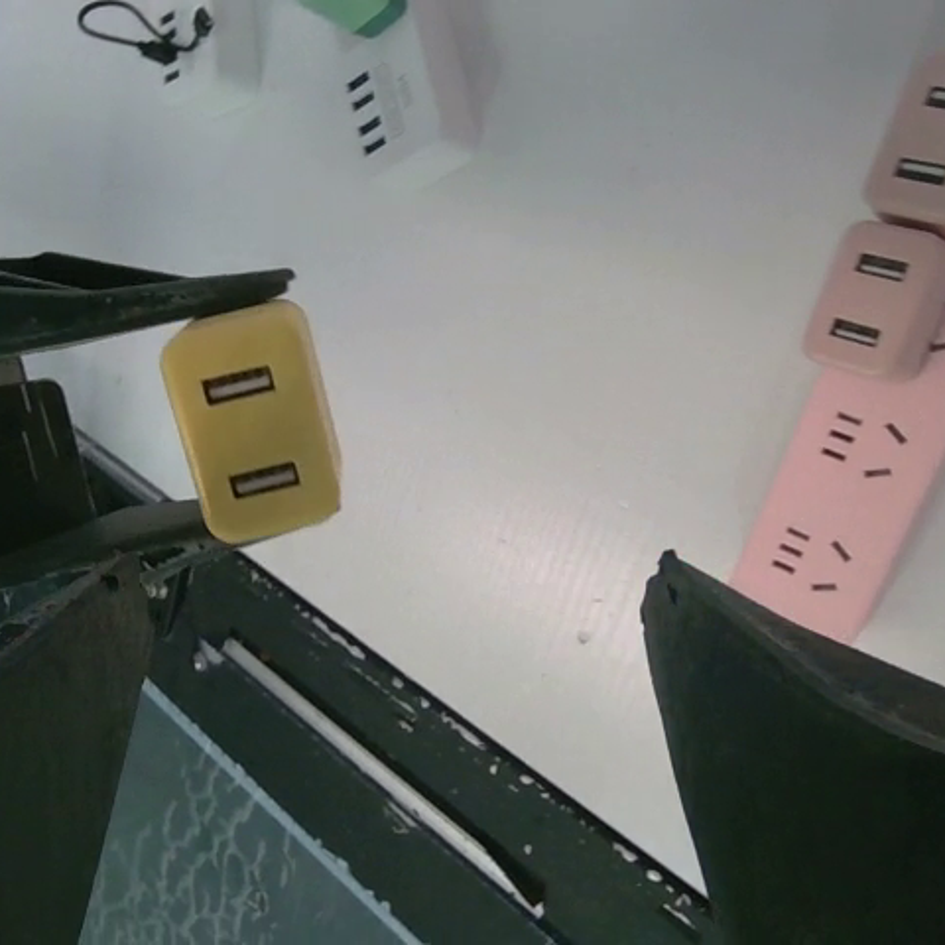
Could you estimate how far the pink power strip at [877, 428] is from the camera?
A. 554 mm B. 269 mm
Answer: B. 269 mm
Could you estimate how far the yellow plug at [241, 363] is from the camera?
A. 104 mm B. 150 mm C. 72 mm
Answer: B. 150 mm
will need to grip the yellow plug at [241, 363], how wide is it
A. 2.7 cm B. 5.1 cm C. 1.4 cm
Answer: A. 2.7 cm
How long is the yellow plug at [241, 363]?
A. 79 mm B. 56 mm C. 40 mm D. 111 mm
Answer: C. 40 mm
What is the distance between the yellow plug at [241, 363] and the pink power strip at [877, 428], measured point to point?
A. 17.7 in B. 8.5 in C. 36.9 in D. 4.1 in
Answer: B. 8.5 in
